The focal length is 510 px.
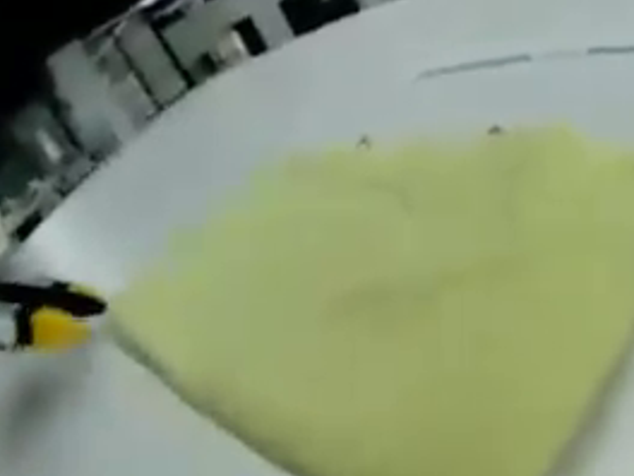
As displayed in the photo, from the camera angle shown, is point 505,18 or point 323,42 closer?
point 505,18

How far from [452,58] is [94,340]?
43.6 cm

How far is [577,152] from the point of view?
235 millimetres

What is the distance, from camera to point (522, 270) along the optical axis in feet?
0.600

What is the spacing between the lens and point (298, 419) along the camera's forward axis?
19.0 centimetres

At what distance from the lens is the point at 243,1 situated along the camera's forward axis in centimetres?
302.9

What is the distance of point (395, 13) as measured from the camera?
913 millimetres

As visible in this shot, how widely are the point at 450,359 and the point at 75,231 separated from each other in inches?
35.84

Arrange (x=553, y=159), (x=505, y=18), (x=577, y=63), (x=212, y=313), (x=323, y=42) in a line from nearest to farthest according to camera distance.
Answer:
1. (x=553, y=159)
2. (x=212, y=313)
3. (x=577, y=63)
4. (x=505, y=18)
5. (x=323, y=42)

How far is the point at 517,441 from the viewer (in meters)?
0.130

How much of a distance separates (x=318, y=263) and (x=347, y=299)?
44mm

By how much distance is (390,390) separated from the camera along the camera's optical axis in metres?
0.173

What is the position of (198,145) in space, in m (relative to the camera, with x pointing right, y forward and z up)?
(-0.195, 0.795, 0.150)

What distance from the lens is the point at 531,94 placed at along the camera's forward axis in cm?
33.8

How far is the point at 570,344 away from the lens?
14.5 cm

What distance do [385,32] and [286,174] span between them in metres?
0.494

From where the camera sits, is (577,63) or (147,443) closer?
(147,443)

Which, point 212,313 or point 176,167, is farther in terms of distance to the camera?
point 176,167

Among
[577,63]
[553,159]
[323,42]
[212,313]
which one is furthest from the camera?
[323,42]

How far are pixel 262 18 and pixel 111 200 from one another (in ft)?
8.210

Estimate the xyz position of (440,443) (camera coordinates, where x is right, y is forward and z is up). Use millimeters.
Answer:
(37, 145, -64)

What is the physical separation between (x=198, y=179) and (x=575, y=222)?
1.614ft

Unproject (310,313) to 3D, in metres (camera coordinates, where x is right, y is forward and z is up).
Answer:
(-0.003, 0.236, -0.035)
